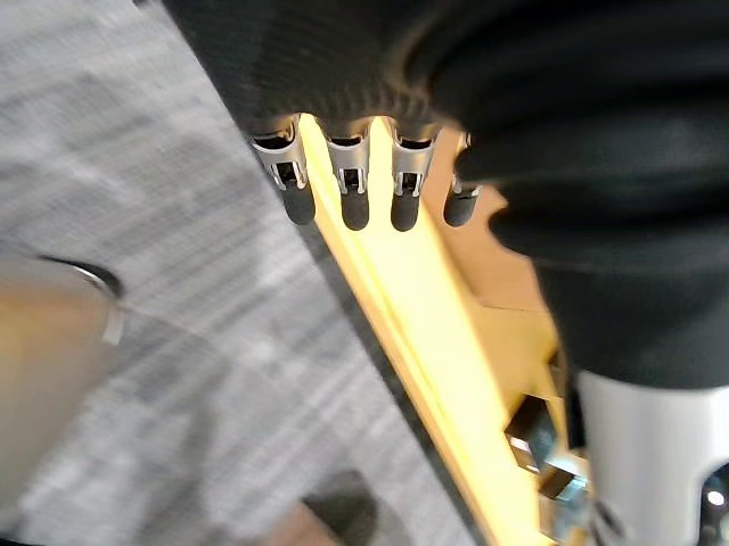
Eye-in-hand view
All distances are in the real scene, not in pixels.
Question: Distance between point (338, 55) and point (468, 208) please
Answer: Close to 0.095 metres.

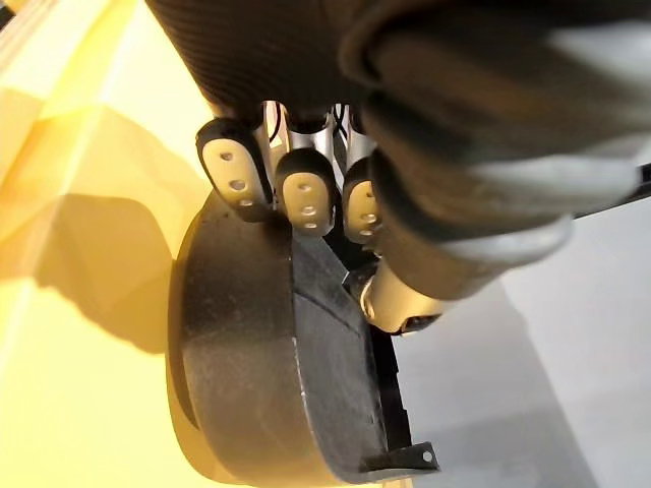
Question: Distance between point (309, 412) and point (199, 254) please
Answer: Close to 0.072 metres.

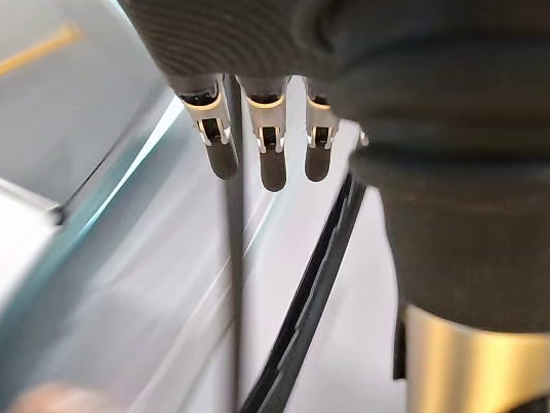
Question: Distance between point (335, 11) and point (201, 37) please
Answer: Close to 0.028 metres.

